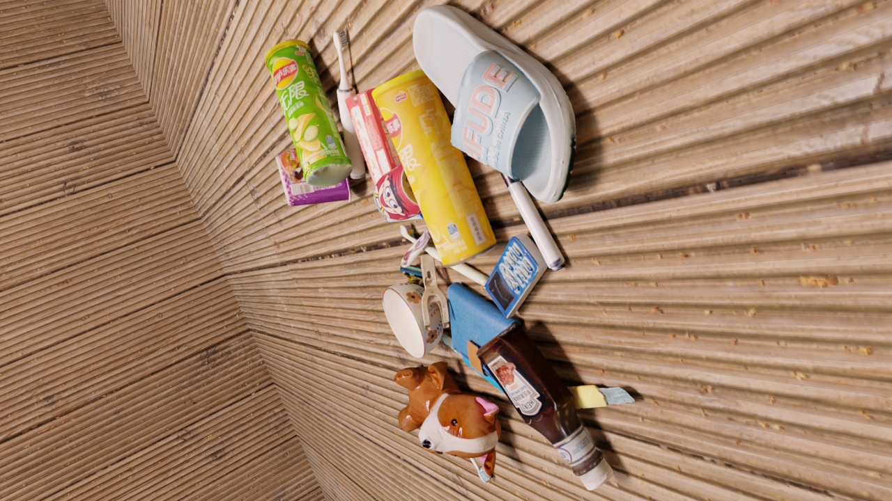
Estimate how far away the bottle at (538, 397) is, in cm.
71.6
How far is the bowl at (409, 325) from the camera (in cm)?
94.2
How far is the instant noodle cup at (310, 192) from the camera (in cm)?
100.4
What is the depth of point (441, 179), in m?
0.681
